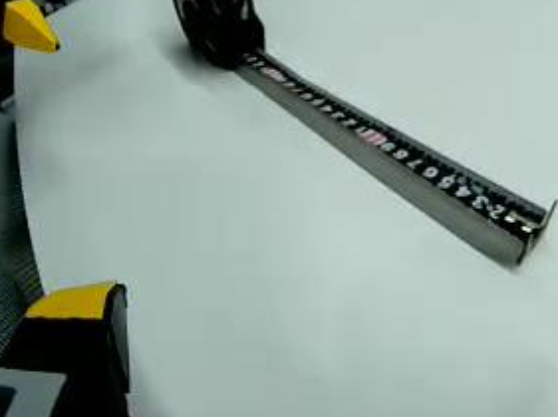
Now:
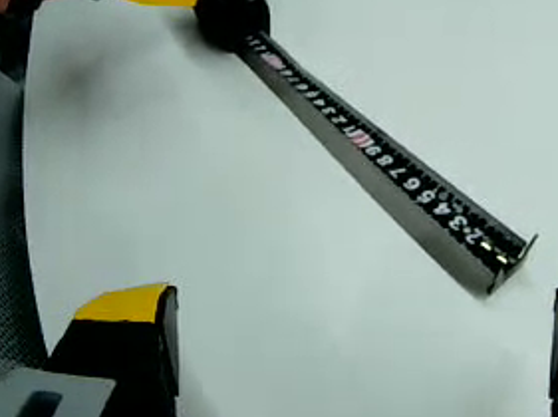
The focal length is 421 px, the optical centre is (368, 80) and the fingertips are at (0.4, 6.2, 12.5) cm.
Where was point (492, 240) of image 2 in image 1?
[515, 213]
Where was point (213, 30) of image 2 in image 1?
[210, 48]
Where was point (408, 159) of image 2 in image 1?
[423, 151]
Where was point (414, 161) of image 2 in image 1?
[429, 153]
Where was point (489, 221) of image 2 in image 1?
[509, 197]
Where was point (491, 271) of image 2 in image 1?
[520, 240]
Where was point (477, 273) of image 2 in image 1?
[504, 244]
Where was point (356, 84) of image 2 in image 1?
[357, 89]
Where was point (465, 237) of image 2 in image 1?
[489, 213]
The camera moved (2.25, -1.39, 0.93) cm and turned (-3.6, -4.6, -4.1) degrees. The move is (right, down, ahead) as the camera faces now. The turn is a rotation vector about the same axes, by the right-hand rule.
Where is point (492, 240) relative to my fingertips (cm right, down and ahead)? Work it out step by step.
Same point in image 1: (515, 213)
Lens distortion: noticeable, but triangulation still works here
With the camera's turn undone = (515, 213) rotated by (3.6, 4.6, 4.1) degrees = (542, 199)
Parallax in x = 542 − 492 = 50 px
Pixels from centre = 542 − 368 = 174 px
Depth = (focal length × move right − pixels from centre × move ahead) ÷ parallax = (421 × 2.25 − 174 × 0.93) ÷ 50 = (947.25 − 161.82) ÷ 50 = 785.43 ÷ 50 = 15.7 cm
Right of the camera ≈ 5.0 cm
Down from the camera ≈ 6.5 cm
Offset = (right, down, depth) − fingertips = (5.0, 6.5, 15.7) − (0.4, 6.2, 12.5) = (4.6, 0.3, 3.2) cm
Would the fingertips close on that exact spot? no
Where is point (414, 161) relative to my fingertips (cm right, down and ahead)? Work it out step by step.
Same point in image 1: (429, 153)
Lens distortion: small
With the camera's turn undone = (429, 153) rotated by (3.6, 4.6, 4.1) degrees = (459, 132)
Parallax in x = 459 − 414 = 45 px
Pixels from centre = 459 − 368 = 91 px
Depth = (focal length × move right − pixels from centre × move ahead) ÷ parallax = (421 × 2.25 − 91 × 0.93) ÷ 45 = (947.25 − 84.63) ÷ 45 = 862.62 ÷ 45 = 19.2 cm
Right of the camera = (x − centre x) × depth ÷ focal length = (414 − 368) × 19.2 ÷ 421 = 2.1 cm
Down from the camera = (y − centre y) × depth ÷ focal length = (161 − 80) × 19.2 ÷ 421 = 3.7 cm
Offset = (right, down, depth) − fingertips = (2.1, 3.7, 19.2) − (0.4, 6.2, 12.5) = (1.7, -2.5, 6.7) cm
Would the fingertips close on that exact spot? no
